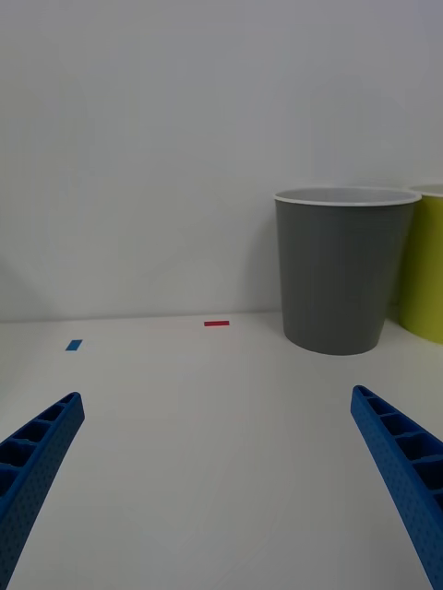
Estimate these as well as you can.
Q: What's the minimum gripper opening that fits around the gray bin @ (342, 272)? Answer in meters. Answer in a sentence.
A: The width of the gray bin @ (342, 272) is 0.165 m.
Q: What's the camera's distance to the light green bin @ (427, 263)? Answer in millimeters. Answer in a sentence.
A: The light green bin @ (427, 263) appears at a camera distance of 538 mm.
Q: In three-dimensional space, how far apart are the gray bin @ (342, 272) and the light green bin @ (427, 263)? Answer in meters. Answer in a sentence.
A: The actual distance between the gray bin @ (342, 272) and the light green bin @ (427, 263) is close to 0.162 m.
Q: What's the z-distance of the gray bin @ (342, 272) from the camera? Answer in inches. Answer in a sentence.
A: The camera sees the gray bin @ (342, 272) at a depth of 18.8 in.
